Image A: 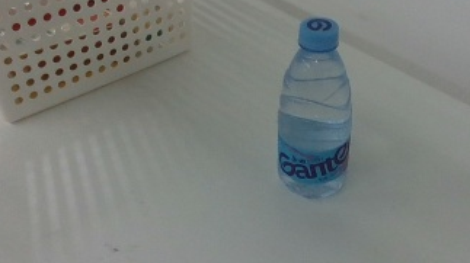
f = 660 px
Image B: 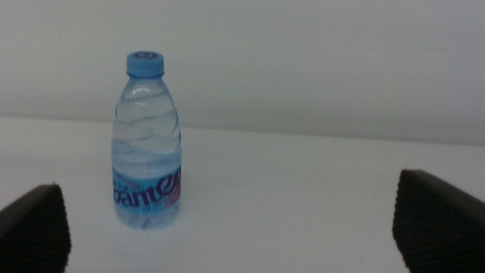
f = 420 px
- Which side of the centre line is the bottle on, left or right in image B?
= left
